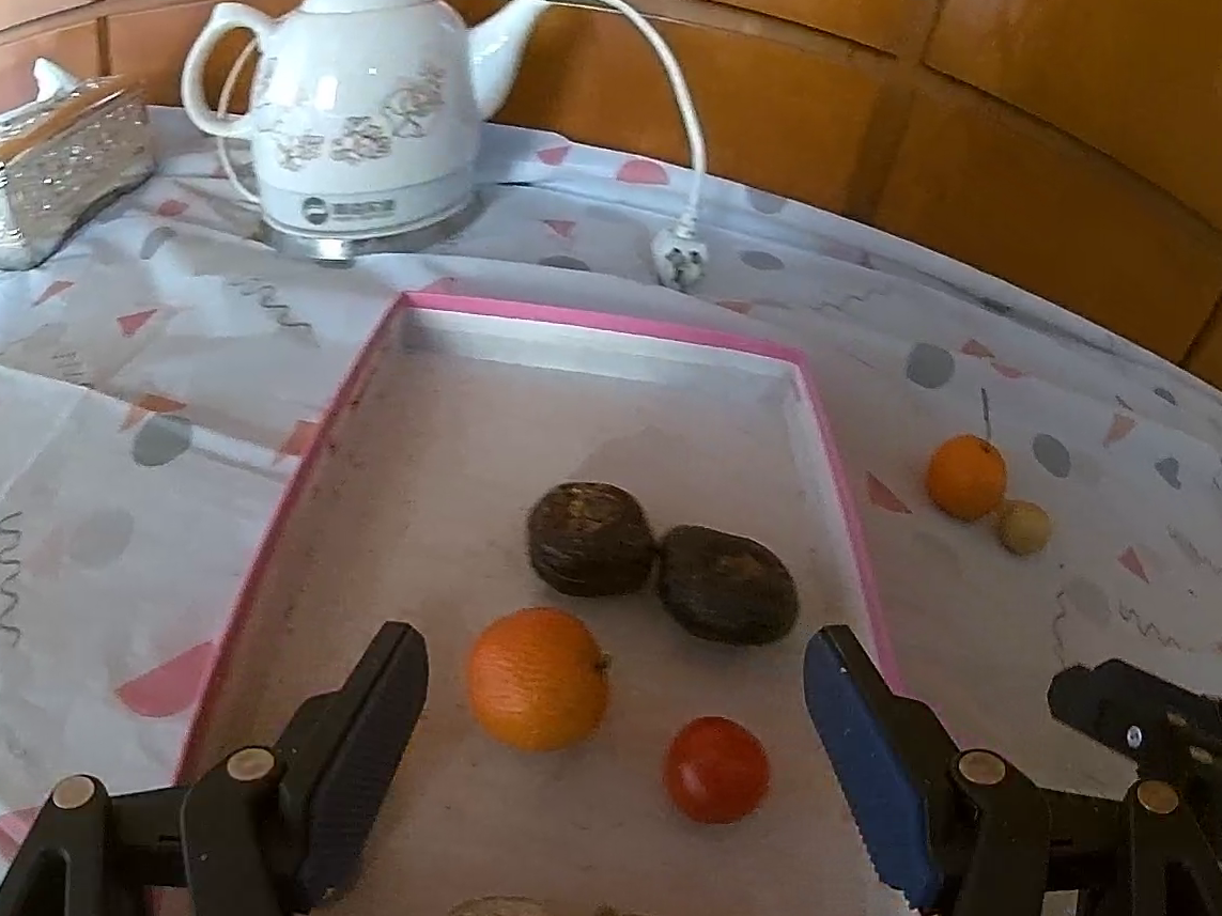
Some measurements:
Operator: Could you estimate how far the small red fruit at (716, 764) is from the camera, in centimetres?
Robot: 15.2 cm.
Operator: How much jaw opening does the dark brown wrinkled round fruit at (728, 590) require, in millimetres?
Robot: 44 mm.
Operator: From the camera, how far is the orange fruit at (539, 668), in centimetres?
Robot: 15.3 cm.
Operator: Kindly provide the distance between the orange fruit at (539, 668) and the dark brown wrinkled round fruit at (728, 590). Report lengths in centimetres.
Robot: 6.3 cm.
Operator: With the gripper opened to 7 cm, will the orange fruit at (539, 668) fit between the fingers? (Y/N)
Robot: Y.
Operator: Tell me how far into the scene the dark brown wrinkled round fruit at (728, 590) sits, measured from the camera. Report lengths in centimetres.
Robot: 18.7 cm.
